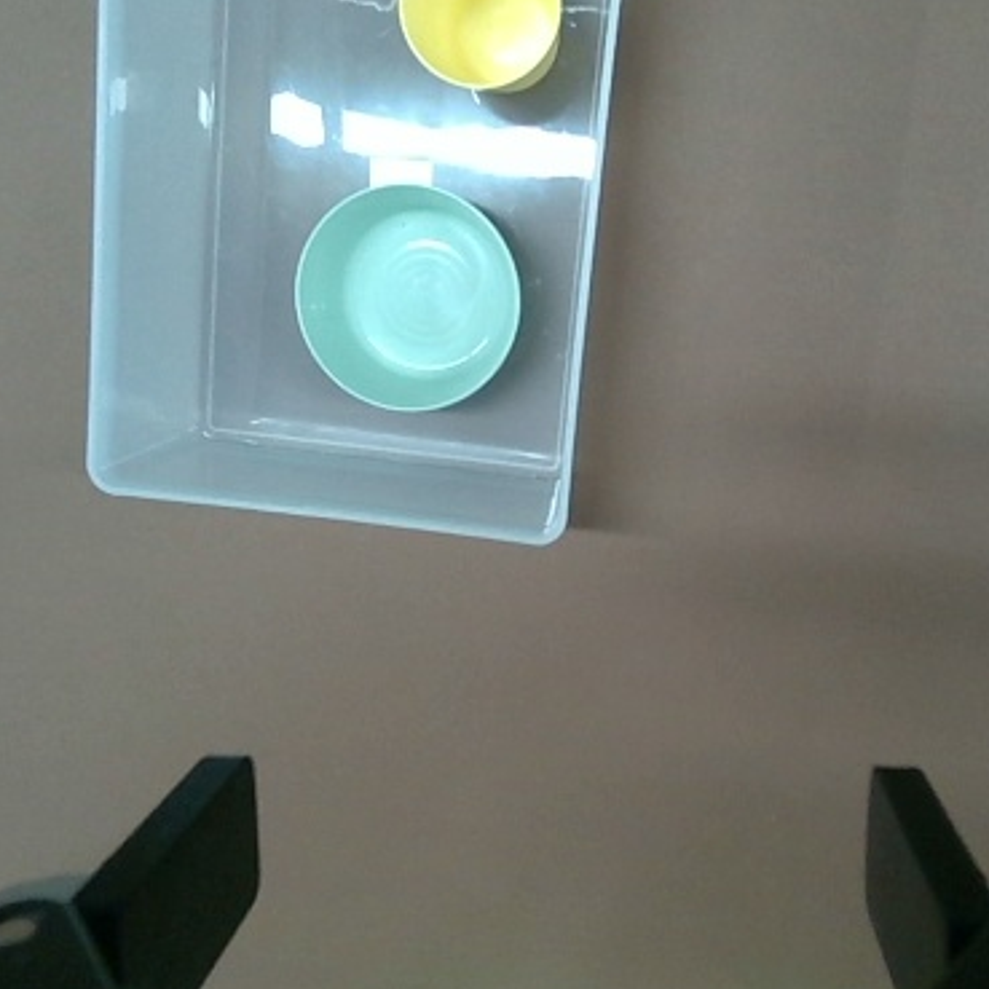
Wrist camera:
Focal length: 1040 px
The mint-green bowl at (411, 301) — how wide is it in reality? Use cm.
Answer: Something like 12.3 centimeters.
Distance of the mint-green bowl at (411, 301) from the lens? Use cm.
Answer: I'd say 59.3 centimeters.
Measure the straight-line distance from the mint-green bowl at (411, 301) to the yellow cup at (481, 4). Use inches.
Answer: My estimate is 6.6 inches.
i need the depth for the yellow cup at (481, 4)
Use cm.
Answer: 56.0 centimeters from the camera.
